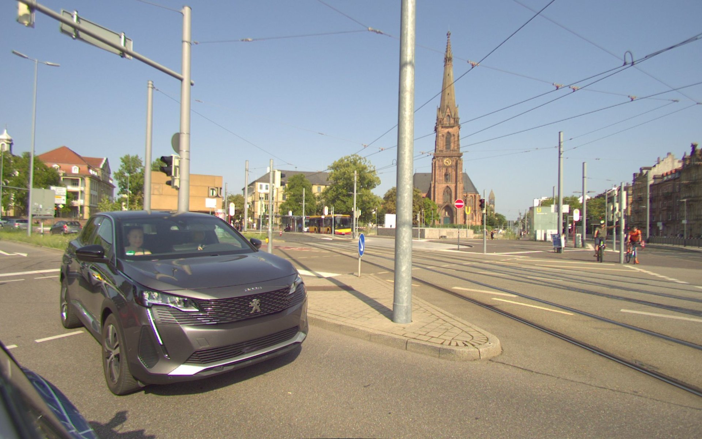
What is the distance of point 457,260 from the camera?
17211mm

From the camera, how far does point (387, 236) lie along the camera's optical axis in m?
57.1

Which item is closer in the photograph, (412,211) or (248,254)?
(248,254)

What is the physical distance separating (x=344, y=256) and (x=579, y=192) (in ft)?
82.1

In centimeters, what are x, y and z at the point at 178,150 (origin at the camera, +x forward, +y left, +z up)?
(1003, 459, 182)

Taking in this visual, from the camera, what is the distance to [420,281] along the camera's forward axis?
9.95m

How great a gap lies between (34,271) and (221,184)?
132 feet

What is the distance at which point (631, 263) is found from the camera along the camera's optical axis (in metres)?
16.6

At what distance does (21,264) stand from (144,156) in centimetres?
560

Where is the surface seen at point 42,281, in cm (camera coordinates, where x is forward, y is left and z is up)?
(891, 741, -151)

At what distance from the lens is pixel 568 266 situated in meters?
15.1

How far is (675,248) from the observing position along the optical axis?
34.4 metres

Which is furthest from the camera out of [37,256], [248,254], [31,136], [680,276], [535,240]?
[535,240]

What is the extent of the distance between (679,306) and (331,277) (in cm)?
761

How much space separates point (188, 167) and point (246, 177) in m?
24.6

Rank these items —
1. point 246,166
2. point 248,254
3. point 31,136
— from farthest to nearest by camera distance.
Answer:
1. point 246,166
2. point 31,136
3. point 248,254

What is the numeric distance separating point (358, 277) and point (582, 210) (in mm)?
29922

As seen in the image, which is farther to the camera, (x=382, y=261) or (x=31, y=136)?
(x=31, y=136)

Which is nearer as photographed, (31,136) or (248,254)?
(248,254)

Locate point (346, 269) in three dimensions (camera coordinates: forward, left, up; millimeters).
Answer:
(12700, -25, -1718)

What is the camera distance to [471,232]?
2033 inches

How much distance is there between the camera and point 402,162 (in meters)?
4.91

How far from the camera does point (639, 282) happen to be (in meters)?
10.5
